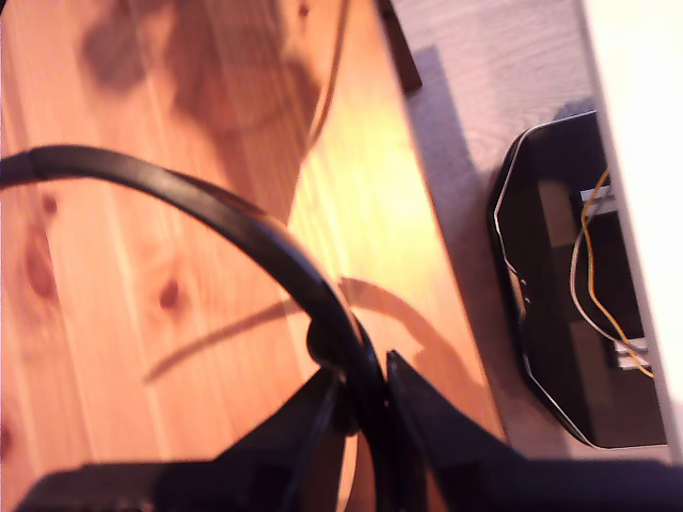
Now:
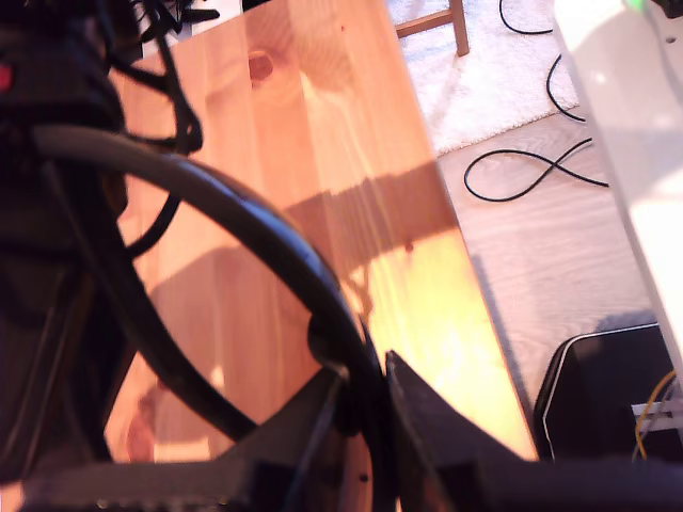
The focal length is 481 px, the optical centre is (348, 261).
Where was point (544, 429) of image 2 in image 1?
[495, 223]
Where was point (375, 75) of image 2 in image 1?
out of view
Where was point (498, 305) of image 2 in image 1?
[455, 103]
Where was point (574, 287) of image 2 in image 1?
[535, 74]
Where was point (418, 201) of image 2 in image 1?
out of view
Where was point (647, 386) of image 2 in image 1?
[597, 172]
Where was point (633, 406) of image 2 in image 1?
[582, 192]
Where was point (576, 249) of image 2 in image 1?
[541, 28]
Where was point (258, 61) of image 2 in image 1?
out of view
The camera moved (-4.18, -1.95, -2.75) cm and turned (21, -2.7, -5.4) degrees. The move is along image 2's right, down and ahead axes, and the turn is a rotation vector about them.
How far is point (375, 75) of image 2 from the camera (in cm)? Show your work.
Match in image 1: out of view, so can't triangulate
Depth ~ 37.8 cm
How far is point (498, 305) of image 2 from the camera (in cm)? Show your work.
Match in image 1: (455, 103)
Lens distortion: small
Without the rotation = (455, 103) rotated by (-21, 2.7, 5.4) degrees = (480, 295)
Parallax in x = 480 - 498 = -18 px
Pixels from centre = 480 - 348 = 132 px
Depth = (focal length * move right - pixels from centre * move ahead) / parallax = (481 * (-4.18) - 132 * (-2.75)) / (-18) = (-2010.58 - (-363)) / (-18) = -1647.58 / (-18) = 91.5 cm
